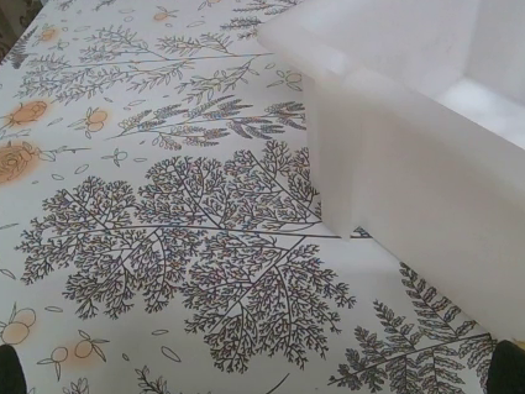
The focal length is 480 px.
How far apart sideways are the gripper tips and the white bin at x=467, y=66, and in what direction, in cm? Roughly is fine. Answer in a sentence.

The horizontal offset in the image from the tool tip to the white bin at x=467, y=66 is 10 cm to the right.

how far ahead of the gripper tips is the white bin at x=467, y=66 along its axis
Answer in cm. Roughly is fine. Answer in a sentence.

Ignoring sideways offset, the white bin at x=467, y=66 is ahead of the fingertips along the gripper's axis by 16 cm.

